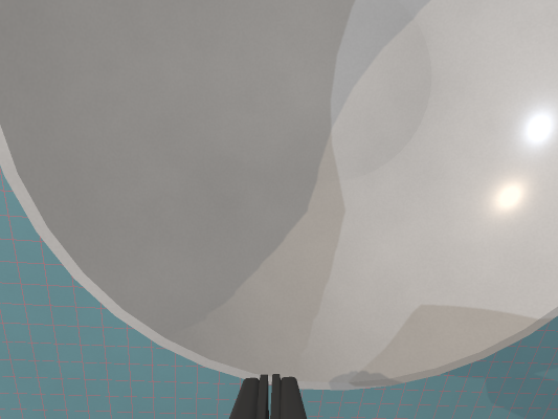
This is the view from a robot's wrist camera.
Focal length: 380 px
> Can you tell how far the bowl seen at (347, 135) is from the camera (millimetres)?
Roughly 133 millimeters from the viewpoint.
> What's the 3D distance the spot at (422, 108) to the bowl seen at (347, 135) (millimetres)?
It comes to 28 millimeters.
> Relative to the camera, is the spot at (13, 250) farther off than the spot at (366, 9)?
yes
> camera to the spot at (222, 54) distance pls
Measure in millimetres.
Looks like 121 millimeters.
> How far does the camera sit from the spot at (284, 133) (millimetres)?
About 133 millimeters.
